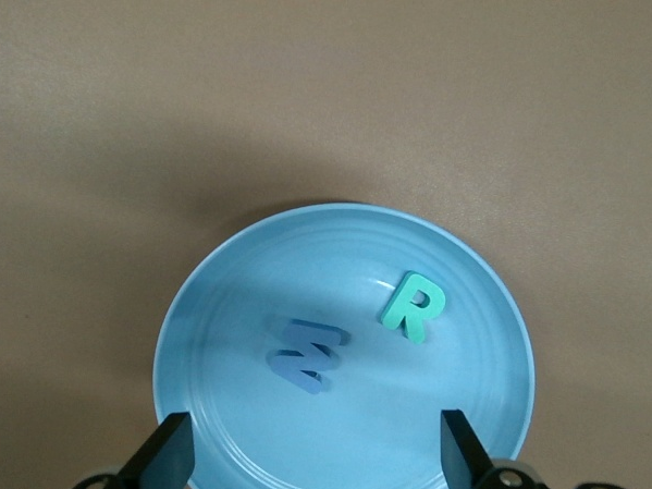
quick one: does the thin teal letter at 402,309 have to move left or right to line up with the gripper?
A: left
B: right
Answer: A
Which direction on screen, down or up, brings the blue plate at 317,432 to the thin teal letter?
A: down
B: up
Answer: B
